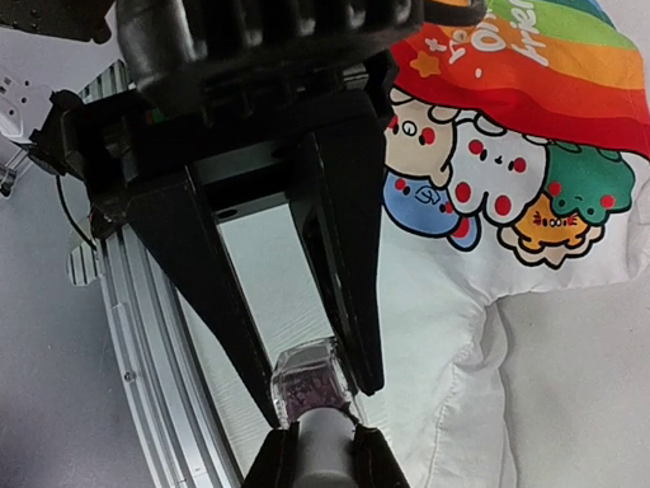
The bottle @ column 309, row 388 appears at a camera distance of 111 millimetres.
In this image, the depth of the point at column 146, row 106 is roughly 109 millimetres.
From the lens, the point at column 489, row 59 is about 293 millimetres away.
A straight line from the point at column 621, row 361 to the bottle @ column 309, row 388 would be 290 millimetres long.
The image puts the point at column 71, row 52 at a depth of 552 millimetres.
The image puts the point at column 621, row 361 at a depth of 276 millimetres.
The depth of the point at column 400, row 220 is 323 millimetres.
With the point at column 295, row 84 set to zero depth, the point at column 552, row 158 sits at 152 millimetres.
